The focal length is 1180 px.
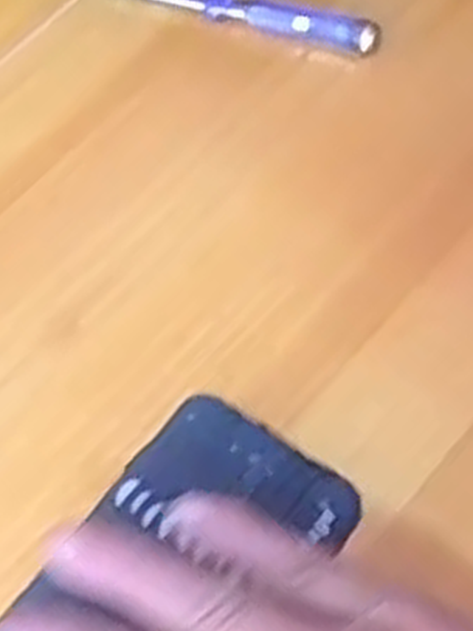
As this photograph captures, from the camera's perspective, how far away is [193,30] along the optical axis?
48.7cm

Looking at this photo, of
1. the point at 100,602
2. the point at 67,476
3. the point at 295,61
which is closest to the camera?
the point at 100,602

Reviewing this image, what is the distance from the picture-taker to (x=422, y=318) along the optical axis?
16.87 inches

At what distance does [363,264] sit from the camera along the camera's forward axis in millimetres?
433

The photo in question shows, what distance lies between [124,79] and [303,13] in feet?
0.254

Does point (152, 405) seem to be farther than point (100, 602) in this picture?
Yes

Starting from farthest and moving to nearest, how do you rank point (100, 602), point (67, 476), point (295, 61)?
point (295, 61) > point (67, 476) > point (100, 602)

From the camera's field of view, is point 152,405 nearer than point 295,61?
Yes

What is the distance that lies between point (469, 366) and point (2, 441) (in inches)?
6.44

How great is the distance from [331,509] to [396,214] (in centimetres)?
12.2

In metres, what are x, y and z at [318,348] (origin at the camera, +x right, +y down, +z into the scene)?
(0.029, 0.011, 0.414)

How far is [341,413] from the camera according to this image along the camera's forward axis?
0.403 metres

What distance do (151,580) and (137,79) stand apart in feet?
0.762

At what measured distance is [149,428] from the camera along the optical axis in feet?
1.314

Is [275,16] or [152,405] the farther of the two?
[275,16]

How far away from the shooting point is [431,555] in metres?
0.376

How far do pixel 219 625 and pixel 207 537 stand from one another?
0.027 m

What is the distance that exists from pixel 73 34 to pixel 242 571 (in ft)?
0.873

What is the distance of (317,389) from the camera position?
0.406 metres

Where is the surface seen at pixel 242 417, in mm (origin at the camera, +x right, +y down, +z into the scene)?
(2, 34, 395)

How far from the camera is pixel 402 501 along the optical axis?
0.386 meters

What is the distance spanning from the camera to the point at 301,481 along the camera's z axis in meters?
0.383

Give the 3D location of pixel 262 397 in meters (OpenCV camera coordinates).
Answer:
(0.009, 0.028, 0.405)
